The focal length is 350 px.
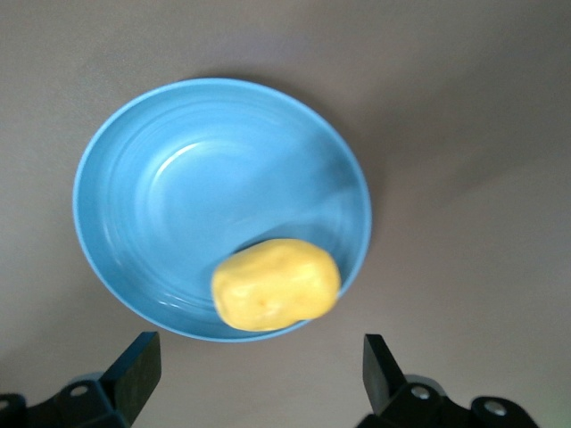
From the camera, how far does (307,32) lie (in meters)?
0.206

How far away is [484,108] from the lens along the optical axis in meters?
0.226

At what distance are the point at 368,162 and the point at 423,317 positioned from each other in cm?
15.4

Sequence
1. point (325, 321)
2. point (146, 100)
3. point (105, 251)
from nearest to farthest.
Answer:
point (146, 100) → point (105, 251) → point (325, 321)

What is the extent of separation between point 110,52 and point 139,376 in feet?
0.616

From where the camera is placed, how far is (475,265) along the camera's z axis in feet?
0.916

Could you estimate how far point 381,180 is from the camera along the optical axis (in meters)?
0.247

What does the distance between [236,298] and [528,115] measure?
229mm

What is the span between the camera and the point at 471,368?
0.331 meters

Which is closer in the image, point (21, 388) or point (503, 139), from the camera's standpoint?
point (503, 139)

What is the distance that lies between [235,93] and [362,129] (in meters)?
0.087

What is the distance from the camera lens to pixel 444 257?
0.904 feet

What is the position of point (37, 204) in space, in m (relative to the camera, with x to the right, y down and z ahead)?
(-0.185, -0.008, 0.253)

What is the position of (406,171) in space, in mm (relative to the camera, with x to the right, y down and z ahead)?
(84, -31, 245)

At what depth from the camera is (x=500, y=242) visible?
27.0 centimetres

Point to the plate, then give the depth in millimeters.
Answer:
(178, 178), 241 millimeters

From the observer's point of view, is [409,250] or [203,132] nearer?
[203,132]

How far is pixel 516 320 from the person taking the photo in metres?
0.305

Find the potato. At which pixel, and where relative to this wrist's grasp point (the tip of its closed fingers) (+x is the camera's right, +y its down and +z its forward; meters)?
(277, 284), offset (0.004, -0.015, 0.058)
